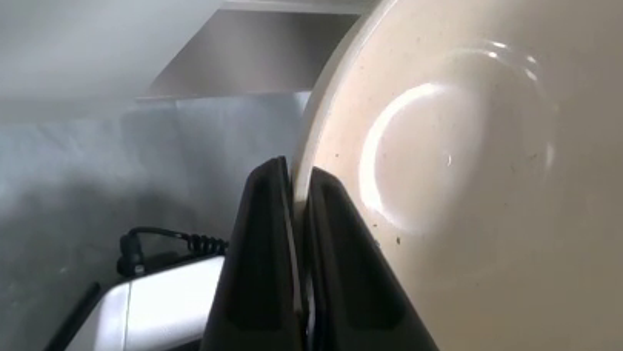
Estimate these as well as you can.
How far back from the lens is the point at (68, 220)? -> around 26.7 in
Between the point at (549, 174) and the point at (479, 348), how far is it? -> around 2.4 in
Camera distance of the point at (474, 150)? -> around 6.6 in
